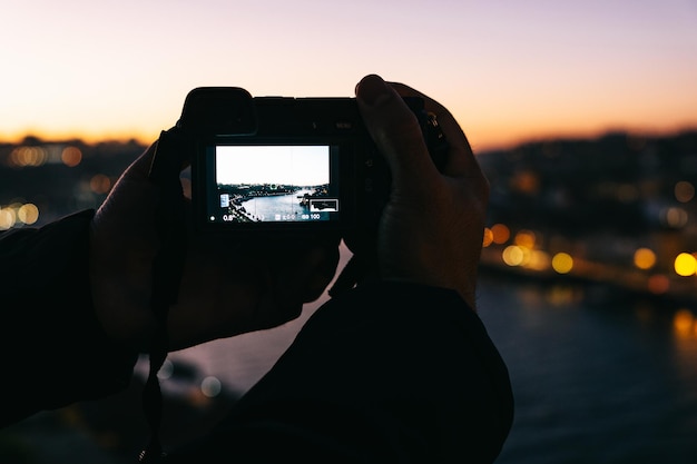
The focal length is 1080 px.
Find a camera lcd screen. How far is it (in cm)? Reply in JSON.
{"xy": [274, 184], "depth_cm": 54.0}
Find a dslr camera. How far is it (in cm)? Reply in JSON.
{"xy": [287, 163], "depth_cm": 53.9}
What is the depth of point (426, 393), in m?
0.343
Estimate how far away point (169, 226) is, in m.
0.495
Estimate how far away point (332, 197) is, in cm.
53.7
